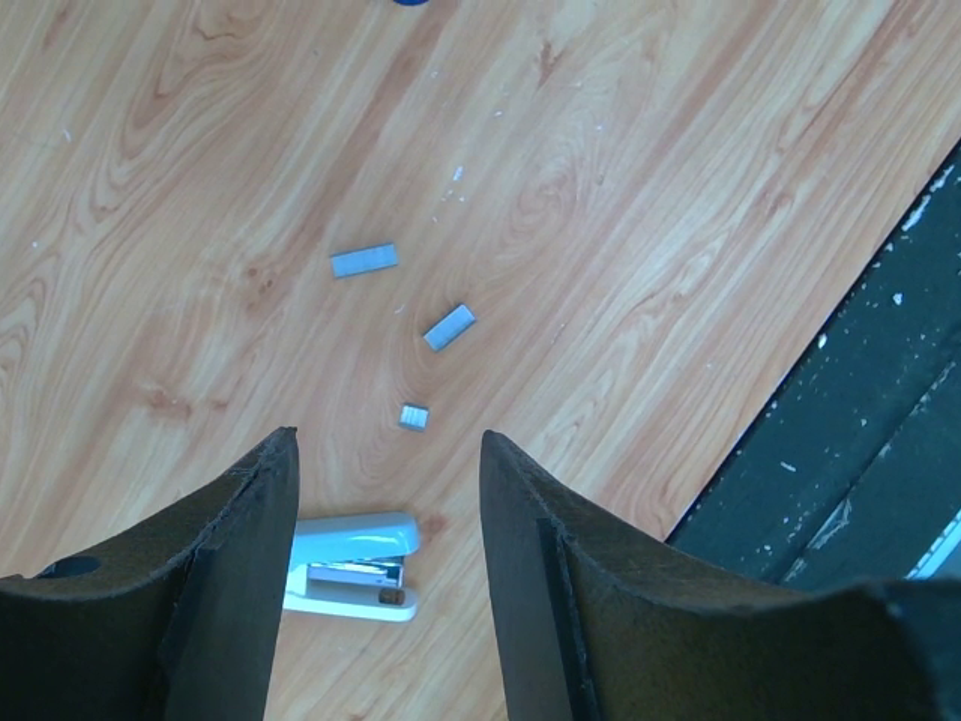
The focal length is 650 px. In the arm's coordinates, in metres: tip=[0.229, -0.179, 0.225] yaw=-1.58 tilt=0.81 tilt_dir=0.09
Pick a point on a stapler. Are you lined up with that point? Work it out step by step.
Stapler: pixel (347, 555)
Where the gripper would land if lowered vertically: (424, 364)
Error right in the picture ≈ -0.038 m
Error up in the picture ≈ -0.102 m
Picture right, in the arm's axes = (cos(yaw), sin(yaw)) = (cos(-1.58), sin(-1.58)) = (-0.009, -1.000)
Picture up, in the arm's axes = (-sin(yaw), cos(yaw)) = (1.000, -0.009)
Move = error right · picture right + error up · picture up = -0.038 · (-0.009, -1.000) + (-0.102) · (1.000, -0.009) = (-0.102, 0.039) m
Target = tip + move = (0.229, -0.179) + (-0.102, 0.039) = (0.127, -0.140) m
Distance to move = √((-0.102)² + 0.039²) = 0.109 m
Lined up (within 0.02 m)? 0.109 ≥ 0.02, so no
